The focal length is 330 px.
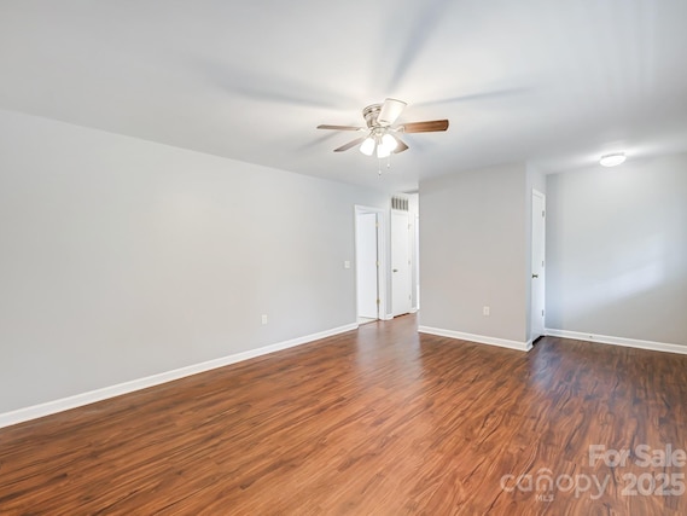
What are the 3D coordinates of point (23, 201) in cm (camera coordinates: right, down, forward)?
(-262, -46, 260)

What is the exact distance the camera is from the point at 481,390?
326cm

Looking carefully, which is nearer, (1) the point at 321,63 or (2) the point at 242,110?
(1) the point at 321,63

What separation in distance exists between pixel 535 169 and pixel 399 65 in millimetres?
3506

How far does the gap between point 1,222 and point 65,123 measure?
97 centimetres

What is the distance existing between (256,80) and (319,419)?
256 cm

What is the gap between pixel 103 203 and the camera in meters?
3.01

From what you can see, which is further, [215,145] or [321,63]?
[215,145]

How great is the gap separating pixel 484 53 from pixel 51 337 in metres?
3.87

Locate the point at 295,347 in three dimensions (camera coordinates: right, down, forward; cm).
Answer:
(-69, 127, 471)

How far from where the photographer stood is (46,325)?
270 centimetres

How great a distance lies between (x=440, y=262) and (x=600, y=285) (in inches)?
85.0

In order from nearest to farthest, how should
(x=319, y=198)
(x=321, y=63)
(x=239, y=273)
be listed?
(x=321, y=63) → (x=239, y=273) → (x=319, y=198)

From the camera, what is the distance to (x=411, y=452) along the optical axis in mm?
2268

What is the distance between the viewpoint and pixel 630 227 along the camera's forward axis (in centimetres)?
463

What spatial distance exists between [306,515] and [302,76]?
2.54 m

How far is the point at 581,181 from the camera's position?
4.96 metres

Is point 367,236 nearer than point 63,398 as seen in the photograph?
No

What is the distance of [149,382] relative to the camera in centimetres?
331

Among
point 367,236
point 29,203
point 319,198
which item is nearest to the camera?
point 29,203

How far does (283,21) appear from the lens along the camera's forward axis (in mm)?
1636

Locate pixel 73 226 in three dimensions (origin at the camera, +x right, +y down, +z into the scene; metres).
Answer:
(-2.40, -0.28, 2.84)

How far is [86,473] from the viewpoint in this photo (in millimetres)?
2014
